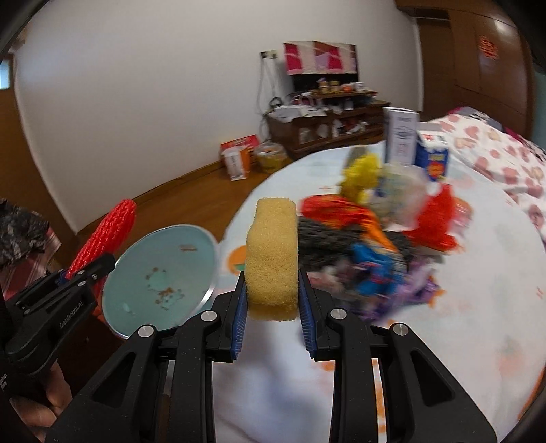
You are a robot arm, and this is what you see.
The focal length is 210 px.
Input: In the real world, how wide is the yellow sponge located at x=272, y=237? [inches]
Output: 1.1
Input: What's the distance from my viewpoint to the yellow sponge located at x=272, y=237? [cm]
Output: 11.9
